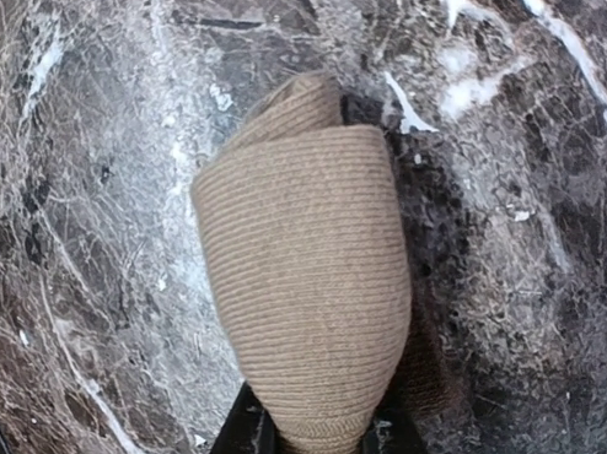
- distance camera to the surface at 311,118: 6 cm.
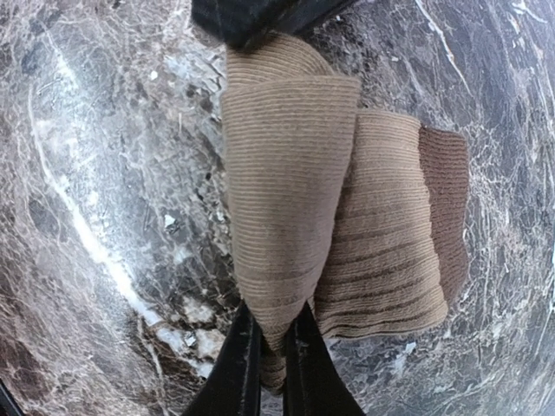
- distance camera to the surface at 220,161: 9 cm.
